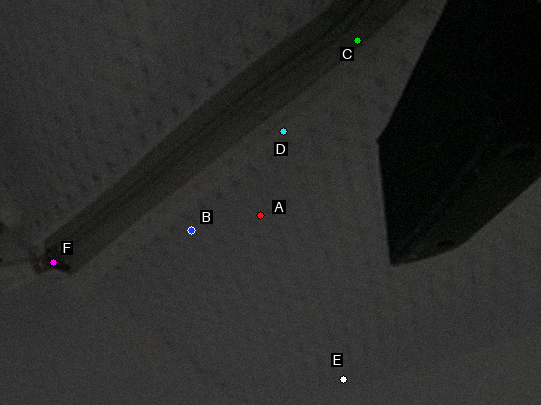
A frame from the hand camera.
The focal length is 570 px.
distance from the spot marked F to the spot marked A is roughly 9 cm
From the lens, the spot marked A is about 19 cm away.
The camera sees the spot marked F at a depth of 21 cm.
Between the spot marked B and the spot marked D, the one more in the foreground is the spot marked D.
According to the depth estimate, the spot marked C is 15 cm from the camera.
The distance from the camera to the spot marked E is 22 cm.
